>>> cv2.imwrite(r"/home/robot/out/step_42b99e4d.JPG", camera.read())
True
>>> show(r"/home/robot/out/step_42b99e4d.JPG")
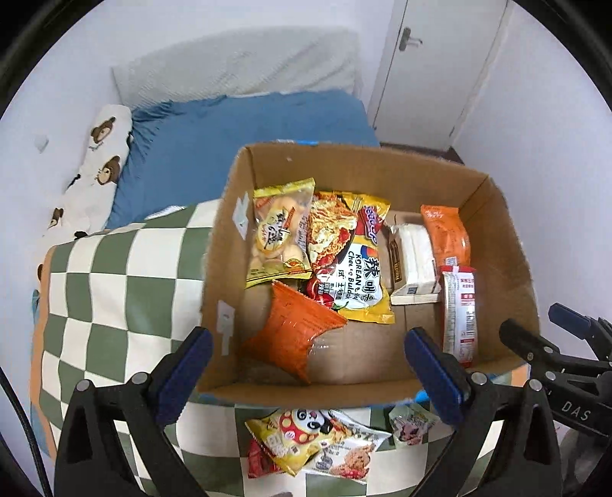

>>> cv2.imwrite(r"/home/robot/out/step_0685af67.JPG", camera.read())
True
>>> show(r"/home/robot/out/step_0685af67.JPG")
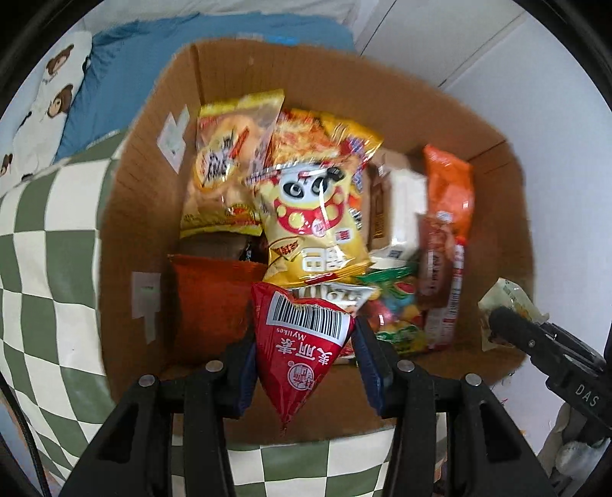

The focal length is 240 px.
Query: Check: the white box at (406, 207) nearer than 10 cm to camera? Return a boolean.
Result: False
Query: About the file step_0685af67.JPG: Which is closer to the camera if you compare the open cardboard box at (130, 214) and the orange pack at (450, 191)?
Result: The nearer one is the open cardboard box.
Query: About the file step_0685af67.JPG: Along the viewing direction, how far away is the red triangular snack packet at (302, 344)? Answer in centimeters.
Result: That's 8.5 cm.
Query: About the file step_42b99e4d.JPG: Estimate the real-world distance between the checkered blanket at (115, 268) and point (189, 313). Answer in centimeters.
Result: That's roughly 13.6 cm.
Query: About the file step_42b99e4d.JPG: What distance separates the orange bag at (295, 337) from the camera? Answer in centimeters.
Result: Estimated at 21.1 cm.
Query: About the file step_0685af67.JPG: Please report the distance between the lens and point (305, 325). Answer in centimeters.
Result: 8.9 cm.
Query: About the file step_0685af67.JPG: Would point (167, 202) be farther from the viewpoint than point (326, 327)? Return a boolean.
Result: True
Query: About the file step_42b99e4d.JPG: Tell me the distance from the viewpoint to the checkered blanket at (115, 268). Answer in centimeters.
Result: It's roughly 23.9 cm from the lens.
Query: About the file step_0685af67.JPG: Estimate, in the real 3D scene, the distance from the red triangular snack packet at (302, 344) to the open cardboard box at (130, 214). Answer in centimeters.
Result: 11.7 cm
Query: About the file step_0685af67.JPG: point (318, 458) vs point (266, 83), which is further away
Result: Point (318, 458).
